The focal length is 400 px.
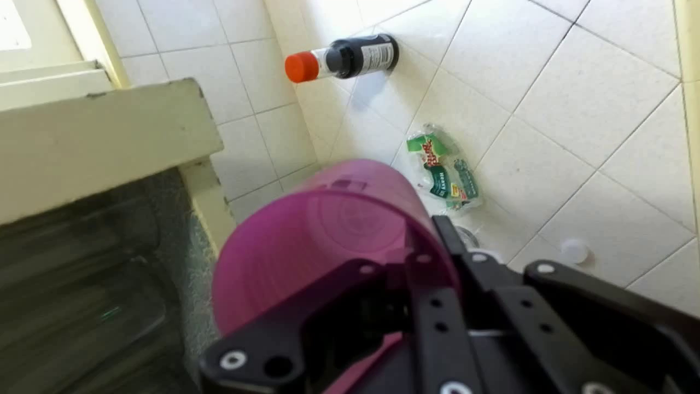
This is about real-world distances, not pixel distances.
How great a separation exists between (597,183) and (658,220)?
0.07 meters

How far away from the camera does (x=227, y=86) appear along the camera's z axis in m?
0.61

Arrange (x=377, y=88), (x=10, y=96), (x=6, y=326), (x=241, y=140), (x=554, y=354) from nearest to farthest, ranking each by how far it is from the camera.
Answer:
1. (x=554, y=354)
2. (x=6, y=326)
3. (x=10, y=96)
4. (x=377, y=88)
5. (x=241, y=140)

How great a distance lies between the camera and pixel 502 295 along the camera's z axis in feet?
0.33

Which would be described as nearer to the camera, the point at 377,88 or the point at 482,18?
the point at 482,18

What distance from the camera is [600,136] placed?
416mm

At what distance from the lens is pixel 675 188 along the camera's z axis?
15.39 inches

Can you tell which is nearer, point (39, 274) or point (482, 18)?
point (39, 274)

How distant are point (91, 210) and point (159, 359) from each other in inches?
7.04

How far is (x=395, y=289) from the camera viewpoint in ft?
0.40

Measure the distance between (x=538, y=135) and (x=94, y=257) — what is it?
1.470 feet

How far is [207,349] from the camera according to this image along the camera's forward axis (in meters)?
0.09

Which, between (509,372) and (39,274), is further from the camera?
(39,274)

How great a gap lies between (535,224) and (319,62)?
1.064 feet

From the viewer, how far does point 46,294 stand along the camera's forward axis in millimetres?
279

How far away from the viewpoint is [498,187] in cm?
51.0

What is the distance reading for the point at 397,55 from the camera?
1.739ft

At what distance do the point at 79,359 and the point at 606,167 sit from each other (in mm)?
511

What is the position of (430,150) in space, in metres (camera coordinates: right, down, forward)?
(0.102, -0.063, 0.527)

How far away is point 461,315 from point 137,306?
311 mm

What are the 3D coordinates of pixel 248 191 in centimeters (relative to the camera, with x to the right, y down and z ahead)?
(-16.8, -1.2, 64.2)

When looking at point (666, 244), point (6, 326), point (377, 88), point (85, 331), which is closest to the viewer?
point (6, 326)

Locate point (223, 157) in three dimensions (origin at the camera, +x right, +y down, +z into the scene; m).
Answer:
(-0.198, -0.063, 0.614)
